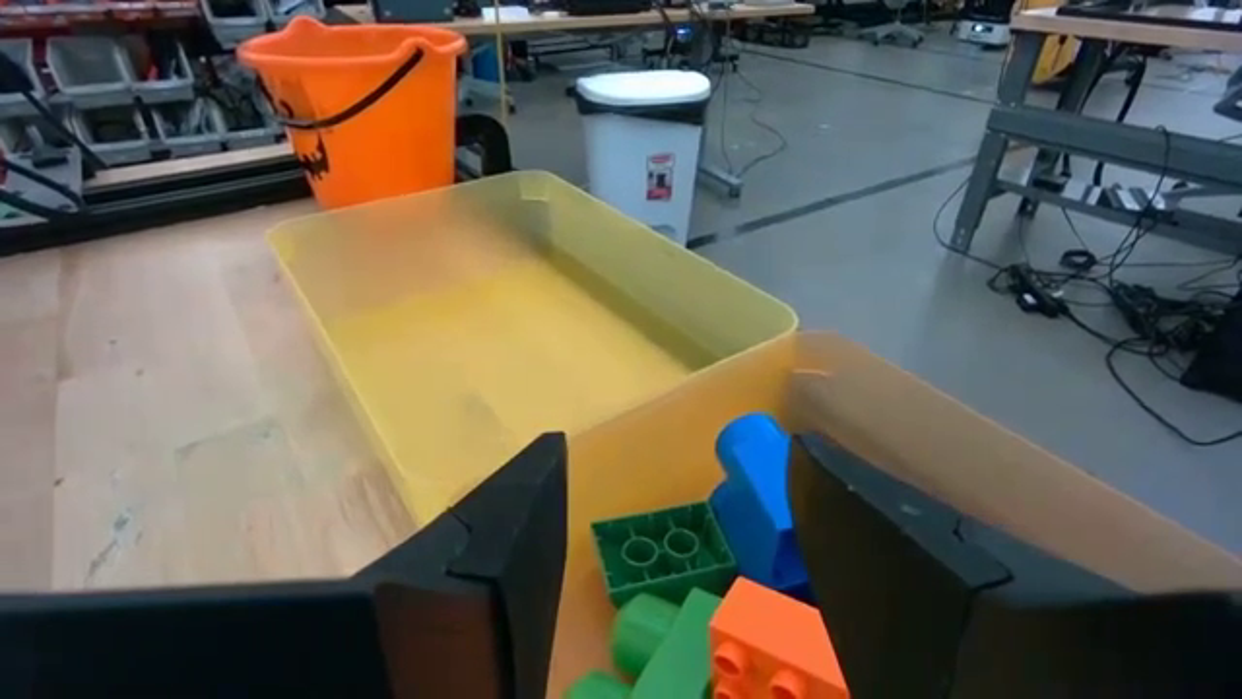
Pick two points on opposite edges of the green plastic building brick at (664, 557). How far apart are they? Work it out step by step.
Real size ≈ 4.7 cm
Edge pixels: (604, 569), (726, 545)
Apparent size = √((726 − 604)² + (569 − 545)²) = 124 px
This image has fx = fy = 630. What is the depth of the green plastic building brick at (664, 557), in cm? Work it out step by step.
Depth = focal length × real size ÷ apparent size = 630 × 4.7 ÷ 124 = 23.9 cm
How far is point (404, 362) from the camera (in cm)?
36.6
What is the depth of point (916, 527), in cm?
7.1
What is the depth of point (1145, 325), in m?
1.92
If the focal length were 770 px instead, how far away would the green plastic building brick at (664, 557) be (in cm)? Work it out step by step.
Depth = focal length × real size ÷ apparent size = 770 × 4.7 ÷ 124 = 29.2 cm
